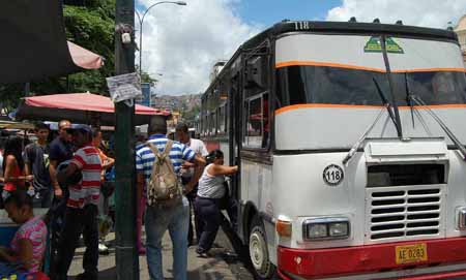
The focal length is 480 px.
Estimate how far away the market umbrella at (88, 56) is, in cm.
477.0
